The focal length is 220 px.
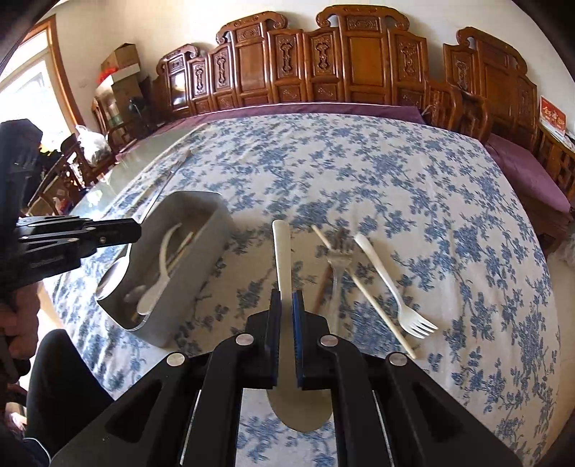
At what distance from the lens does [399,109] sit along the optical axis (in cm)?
87.2

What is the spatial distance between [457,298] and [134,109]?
7.168ft

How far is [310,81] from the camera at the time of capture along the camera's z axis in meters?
1.040

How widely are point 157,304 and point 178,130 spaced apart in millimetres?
880

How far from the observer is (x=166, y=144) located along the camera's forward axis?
2.279ft

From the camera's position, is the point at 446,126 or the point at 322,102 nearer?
the point at 446,126

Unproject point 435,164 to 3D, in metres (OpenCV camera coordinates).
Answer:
(0.305, -0.158, 0.355)

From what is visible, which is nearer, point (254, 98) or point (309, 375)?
point (309, 375)

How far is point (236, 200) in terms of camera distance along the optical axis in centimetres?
35.9

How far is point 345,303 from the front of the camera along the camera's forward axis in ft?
0.711

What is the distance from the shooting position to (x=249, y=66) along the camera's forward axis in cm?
108.6

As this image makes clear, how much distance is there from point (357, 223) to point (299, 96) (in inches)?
47.09

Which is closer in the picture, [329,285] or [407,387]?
[407,387]

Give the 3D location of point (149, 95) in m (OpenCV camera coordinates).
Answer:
(-1.285, -1.385, 1.439)

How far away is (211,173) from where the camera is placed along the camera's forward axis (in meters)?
0.440

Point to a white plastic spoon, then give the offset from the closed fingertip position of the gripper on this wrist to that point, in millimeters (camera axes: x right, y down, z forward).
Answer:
[282, 252], offset (-3, -30, 28)

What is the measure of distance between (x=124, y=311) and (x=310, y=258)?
0.271 m

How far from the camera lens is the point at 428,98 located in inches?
29.66
